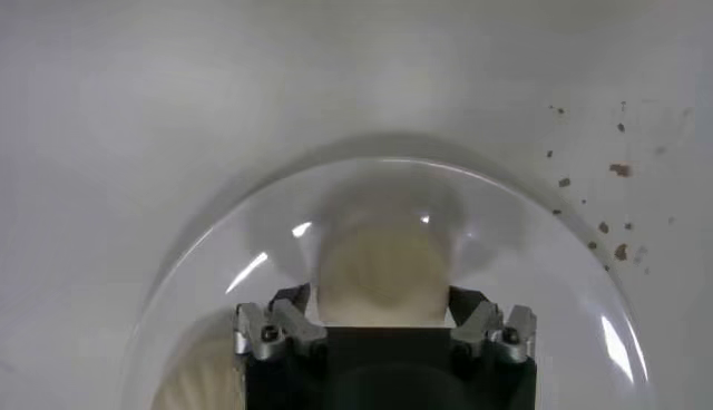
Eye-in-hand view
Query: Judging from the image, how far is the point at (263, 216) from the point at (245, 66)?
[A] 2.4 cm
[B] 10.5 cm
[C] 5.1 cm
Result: B
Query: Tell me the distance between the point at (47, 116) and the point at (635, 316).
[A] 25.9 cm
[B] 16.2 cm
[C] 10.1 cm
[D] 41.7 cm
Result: D
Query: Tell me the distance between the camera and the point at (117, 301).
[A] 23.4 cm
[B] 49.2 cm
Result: A
